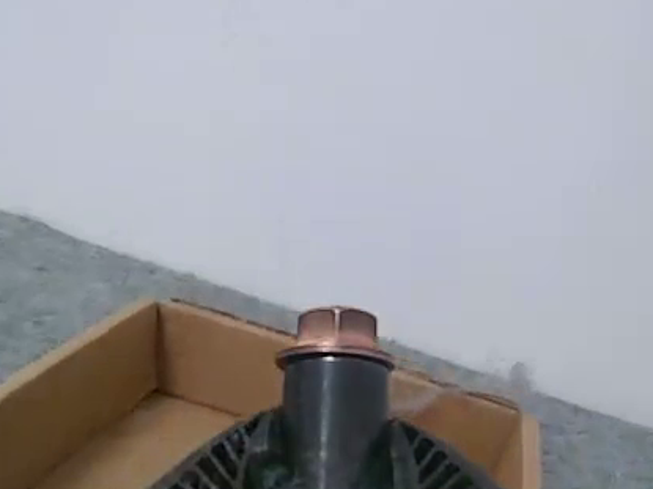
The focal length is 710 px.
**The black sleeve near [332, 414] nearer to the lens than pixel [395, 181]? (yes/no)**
Yes

